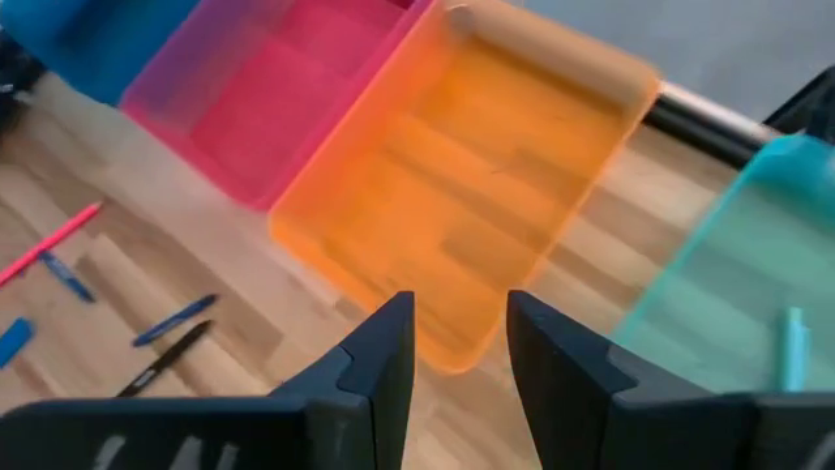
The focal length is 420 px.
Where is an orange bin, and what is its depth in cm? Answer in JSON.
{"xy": [431, 201], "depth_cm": 37.0}
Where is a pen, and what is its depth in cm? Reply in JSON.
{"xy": [56, 266], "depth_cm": 42.7}
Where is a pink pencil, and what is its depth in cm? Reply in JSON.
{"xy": [82, 217], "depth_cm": 43.6}
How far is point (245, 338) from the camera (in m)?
0.370
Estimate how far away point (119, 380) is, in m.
0.381
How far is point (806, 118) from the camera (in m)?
0.318
